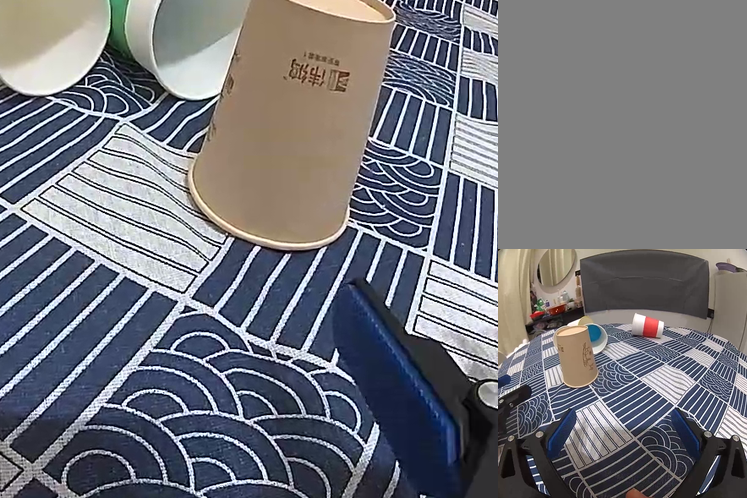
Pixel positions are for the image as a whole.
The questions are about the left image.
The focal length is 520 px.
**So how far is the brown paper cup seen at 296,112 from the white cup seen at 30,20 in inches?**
5.9

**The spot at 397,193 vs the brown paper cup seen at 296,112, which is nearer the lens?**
brown paper cup seen at 296,112

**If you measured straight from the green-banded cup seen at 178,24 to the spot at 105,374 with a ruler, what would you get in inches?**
8.6

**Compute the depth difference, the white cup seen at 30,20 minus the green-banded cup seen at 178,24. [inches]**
-2.5

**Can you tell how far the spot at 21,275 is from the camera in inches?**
6.4

